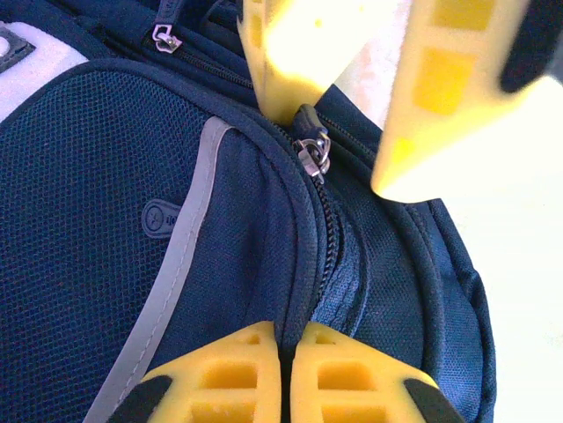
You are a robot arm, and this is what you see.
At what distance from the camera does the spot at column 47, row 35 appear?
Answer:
Depth: 162 mm.
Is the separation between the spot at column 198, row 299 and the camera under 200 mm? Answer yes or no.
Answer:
yes
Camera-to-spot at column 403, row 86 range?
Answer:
About 63 mm.
